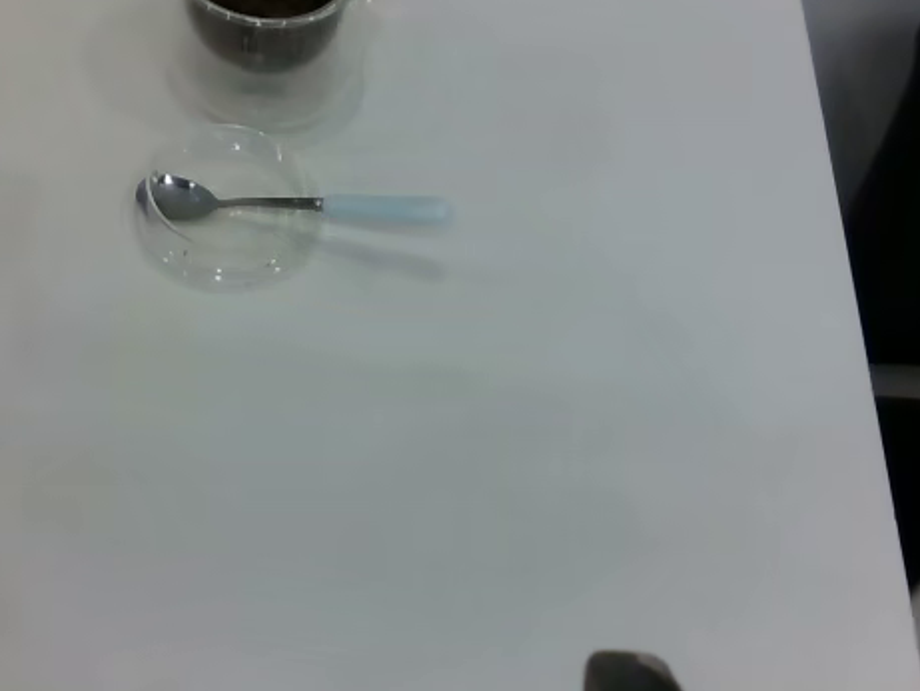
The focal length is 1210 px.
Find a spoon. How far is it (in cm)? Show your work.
Pixel: (180, 198)
Edges: (136, 194), (444, 221)
Apparent size = √((444 − 136)² + (221 − 194)²) = 309 px
Actual size ≈ 14.6 cm
Depth = focal length × actual size / apparent size = 1210 × 14.6 / 309 = 57.2 cm
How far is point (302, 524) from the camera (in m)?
0.495
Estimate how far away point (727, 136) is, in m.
0.635
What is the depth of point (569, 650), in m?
0.481
